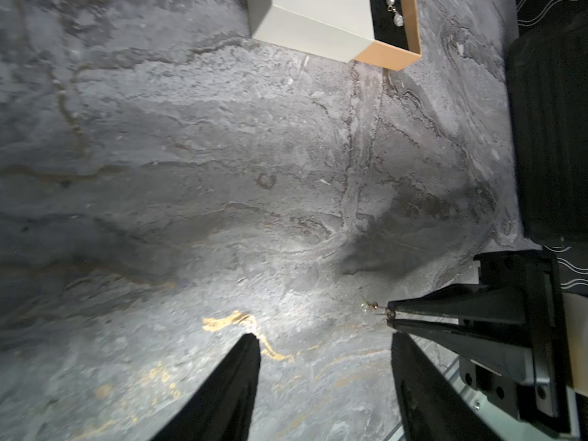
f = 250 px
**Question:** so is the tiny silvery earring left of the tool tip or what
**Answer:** no

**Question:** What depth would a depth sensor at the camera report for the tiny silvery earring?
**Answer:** 243 millimeters

